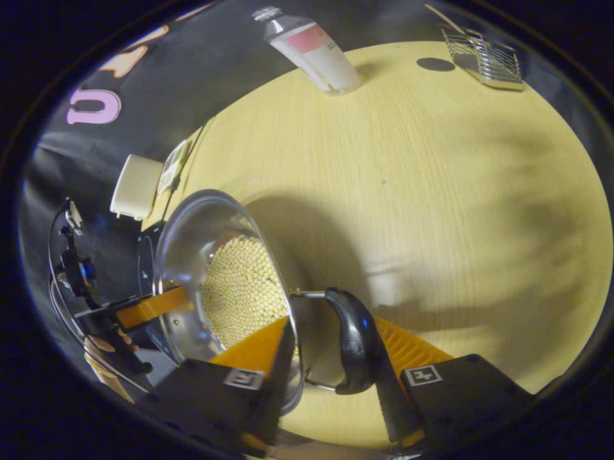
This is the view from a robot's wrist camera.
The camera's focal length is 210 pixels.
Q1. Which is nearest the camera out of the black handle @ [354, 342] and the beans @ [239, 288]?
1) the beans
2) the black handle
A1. 2

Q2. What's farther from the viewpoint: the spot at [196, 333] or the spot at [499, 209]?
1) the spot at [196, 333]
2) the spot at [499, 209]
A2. 1

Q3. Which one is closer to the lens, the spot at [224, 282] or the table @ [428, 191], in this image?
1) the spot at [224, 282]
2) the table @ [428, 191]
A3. 2

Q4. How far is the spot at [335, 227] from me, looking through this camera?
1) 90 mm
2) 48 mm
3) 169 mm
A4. 3

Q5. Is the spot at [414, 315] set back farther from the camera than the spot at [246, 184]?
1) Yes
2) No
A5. 2

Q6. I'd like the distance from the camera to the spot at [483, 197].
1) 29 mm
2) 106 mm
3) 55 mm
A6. 2

